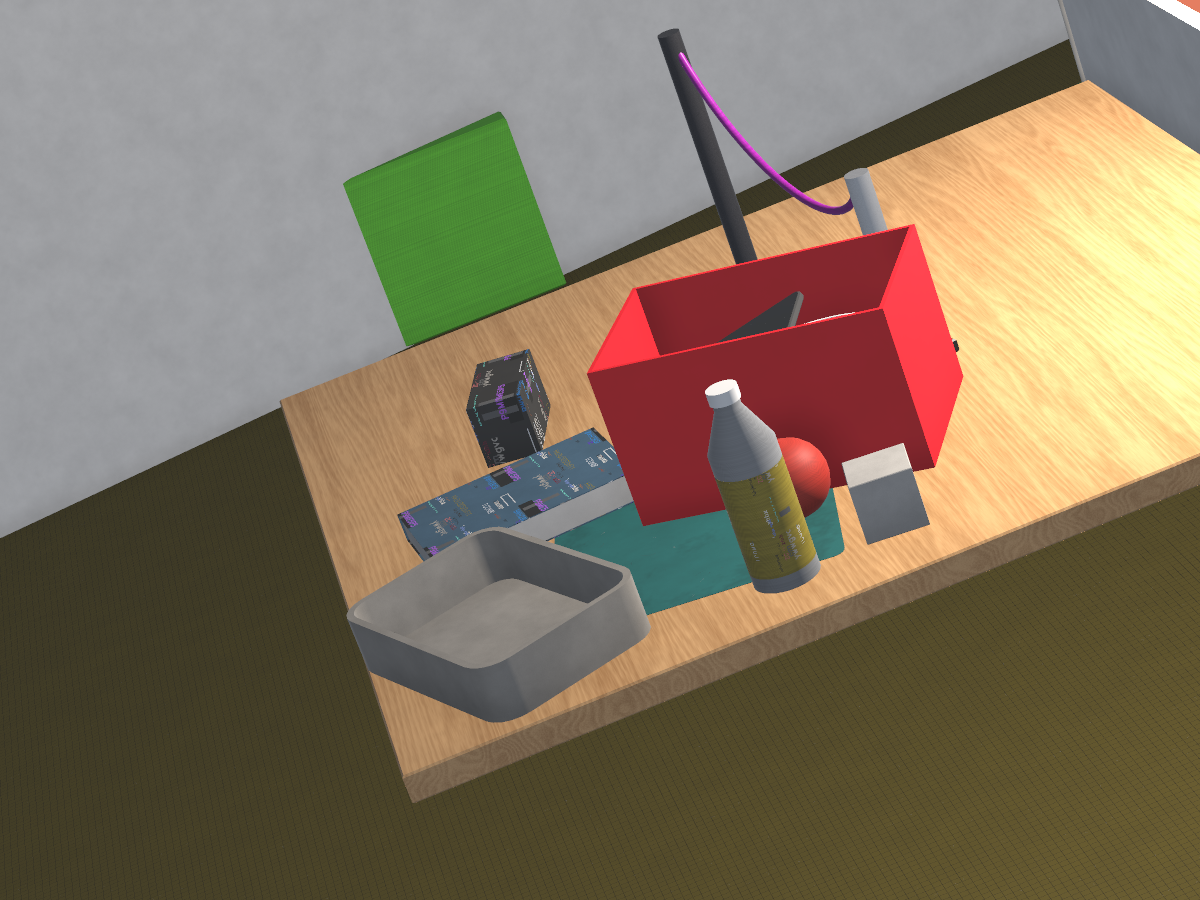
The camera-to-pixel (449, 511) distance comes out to 3.35 metres.
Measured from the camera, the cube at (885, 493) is 3.01 metres away.
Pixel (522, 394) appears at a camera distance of 3.48 metres.
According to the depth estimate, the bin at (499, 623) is 3.14 metres from the camera.
